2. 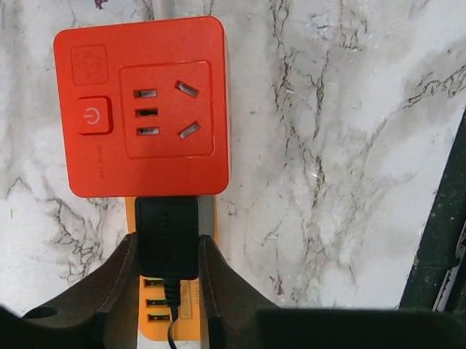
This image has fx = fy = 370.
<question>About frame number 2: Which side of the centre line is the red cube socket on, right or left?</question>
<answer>Left</answer>
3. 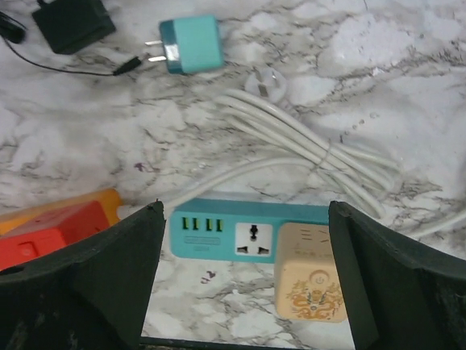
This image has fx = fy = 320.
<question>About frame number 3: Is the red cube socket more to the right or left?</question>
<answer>Left</answer>
